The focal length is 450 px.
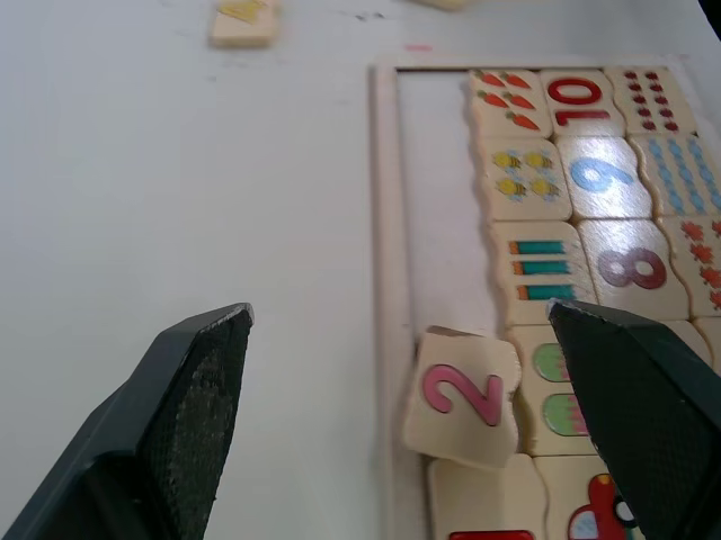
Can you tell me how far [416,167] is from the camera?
0.527ft

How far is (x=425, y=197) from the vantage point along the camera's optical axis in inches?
6.09

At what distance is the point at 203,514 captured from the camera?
0.072 metres

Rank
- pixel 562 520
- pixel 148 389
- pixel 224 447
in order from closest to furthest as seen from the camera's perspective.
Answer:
pixel 148 389, pixel 224 447, pixel 562 520

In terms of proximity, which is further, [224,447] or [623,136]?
[623,136]

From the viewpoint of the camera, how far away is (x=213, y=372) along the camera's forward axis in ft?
0.255

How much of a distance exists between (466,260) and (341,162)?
58 mm

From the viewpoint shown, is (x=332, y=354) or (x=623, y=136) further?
(x=623, y=136)

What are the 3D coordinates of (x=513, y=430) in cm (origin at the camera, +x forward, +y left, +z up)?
(12.0, -4.1, -4.4)

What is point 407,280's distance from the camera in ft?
0.462

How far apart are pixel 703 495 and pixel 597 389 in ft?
0.081

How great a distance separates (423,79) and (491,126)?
37mm

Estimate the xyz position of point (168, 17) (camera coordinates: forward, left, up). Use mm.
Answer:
(198, 86, 113)

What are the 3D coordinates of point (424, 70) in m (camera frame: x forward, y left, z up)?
(0.184, -0.027, 0.083)

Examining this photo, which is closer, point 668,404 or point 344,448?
point 668,404

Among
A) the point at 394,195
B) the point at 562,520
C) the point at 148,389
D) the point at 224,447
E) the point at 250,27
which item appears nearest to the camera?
the point at 148,389

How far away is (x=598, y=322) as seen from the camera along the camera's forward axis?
0.275ft

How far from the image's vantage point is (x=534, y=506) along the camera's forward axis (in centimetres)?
11.2

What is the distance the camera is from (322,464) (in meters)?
0.119

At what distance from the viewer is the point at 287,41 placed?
192 millimetres

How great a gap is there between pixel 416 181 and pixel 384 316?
0.052 metres

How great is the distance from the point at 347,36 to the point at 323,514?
184 millimetres
